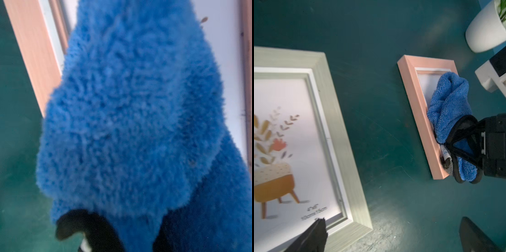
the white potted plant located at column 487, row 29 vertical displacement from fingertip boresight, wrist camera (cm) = up 11.5
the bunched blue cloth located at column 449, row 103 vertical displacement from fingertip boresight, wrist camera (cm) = up 1.3
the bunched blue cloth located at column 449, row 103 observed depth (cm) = 22.7
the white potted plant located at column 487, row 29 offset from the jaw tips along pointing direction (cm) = 34.3
